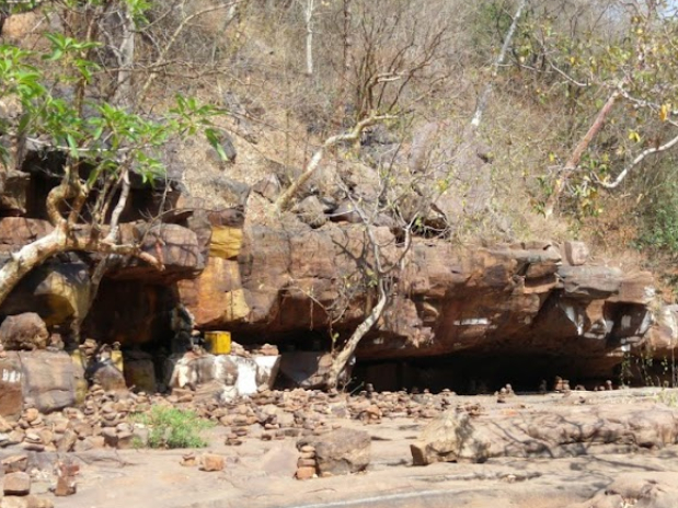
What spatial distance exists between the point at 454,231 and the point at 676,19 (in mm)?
6383

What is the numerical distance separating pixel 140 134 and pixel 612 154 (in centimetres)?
1872

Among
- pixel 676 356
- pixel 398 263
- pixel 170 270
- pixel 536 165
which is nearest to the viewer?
pixel 170 270

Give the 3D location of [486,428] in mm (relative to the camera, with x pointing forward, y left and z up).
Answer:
(8178, -1249, -1479)

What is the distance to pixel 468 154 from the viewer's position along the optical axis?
67.1 feet

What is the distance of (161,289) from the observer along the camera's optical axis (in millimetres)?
13628

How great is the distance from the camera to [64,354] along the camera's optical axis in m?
11.2

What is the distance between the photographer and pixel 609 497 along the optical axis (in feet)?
20.0

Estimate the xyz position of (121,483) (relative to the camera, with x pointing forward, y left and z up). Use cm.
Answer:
(732, 168, -177)

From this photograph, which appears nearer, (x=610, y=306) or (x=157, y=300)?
(x=157, y=300)

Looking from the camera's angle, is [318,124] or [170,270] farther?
[318,124]

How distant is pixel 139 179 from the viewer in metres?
13.4

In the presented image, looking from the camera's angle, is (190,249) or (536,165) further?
(536,165)

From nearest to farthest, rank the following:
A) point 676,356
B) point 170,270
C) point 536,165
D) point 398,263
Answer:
point 170,270
point 398,263
point 676,356
point 536,165

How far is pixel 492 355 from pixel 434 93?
7.17m

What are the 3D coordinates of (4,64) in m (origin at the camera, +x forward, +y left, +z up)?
(5.23, 1.86, 1.06)

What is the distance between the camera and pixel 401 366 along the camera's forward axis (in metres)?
18.1

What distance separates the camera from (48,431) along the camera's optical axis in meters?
9.02

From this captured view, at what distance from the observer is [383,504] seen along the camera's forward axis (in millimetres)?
6117

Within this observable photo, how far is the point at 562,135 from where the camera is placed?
24.5 metres

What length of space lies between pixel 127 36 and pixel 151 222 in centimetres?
338

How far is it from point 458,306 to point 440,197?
2.19 metres

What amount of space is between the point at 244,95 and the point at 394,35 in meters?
3.95
